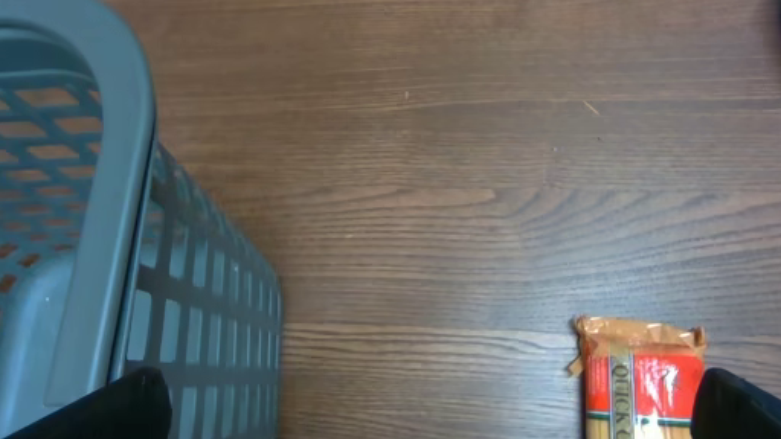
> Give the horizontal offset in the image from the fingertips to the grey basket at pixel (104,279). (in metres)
Left: 0.096 meters
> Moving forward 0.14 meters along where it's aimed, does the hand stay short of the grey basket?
No
